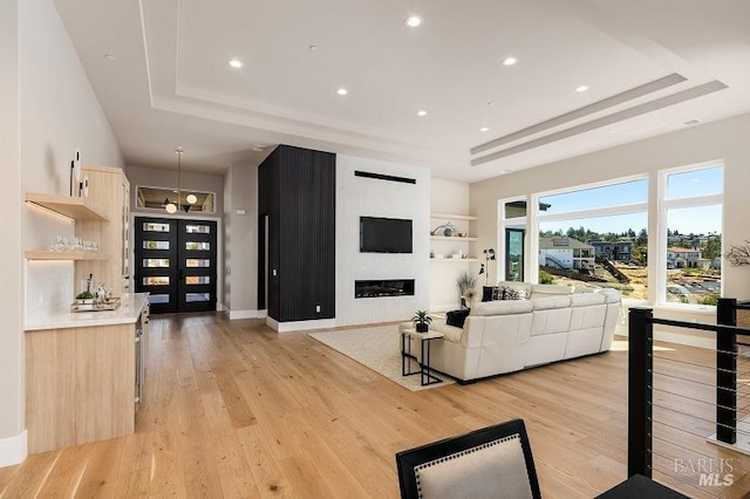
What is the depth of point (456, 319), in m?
4.328
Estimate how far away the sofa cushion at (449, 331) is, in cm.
410.9
